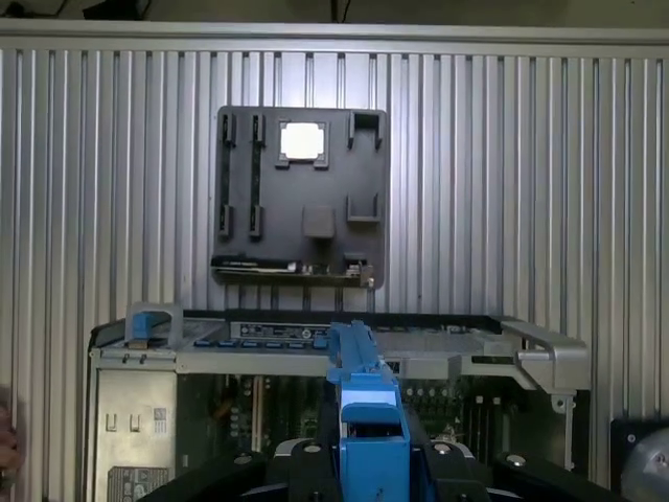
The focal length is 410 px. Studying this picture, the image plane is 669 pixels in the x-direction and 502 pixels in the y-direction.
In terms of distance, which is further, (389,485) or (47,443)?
(47,443)

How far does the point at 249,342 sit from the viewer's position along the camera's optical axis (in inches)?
14.12

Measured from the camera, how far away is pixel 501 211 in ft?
1.654

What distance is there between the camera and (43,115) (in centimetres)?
50.3

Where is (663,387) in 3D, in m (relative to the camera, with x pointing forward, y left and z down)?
(0.510, -0.413, 0.165)

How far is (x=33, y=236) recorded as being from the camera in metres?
0.503

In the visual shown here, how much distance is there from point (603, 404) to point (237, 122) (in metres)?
0.570

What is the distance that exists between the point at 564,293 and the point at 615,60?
11.81 inches

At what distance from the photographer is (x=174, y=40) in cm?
50.3

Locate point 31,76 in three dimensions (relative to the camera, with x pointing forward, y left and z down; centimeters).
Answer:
(50.4, 37.4, -22.2)

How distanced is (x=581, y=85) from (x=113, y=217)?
0.606 metres

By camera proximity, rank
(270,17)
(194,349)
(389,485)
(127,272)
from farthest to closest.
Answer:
(270,17) > (127,272) > (194,349) > (389,485)

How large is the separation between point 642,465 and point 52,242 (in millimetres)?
763

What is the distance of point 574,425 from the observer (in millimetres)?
339

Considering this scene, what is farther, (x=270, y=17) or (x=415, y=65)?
(x=270, y=17)

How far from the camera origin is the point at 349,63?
1.662 feet

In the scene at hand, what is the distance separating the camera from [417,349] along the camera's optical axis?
1.207 ft
